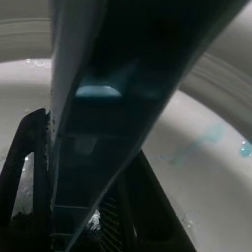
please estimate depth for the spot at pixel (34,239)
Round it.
Around 8 cm
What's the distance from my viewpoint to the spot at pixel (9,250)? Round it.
Around 7 cm
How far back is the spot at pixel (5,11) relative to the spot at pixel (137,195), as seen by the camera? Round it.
Around 5 cm
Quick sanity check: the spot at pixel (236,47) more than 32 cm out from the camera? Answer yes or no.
No
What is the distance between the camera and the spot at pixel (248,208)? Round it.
Around 21 cm
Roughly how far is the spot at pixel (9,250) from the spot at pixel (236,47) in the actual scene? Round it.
Around 12 cm
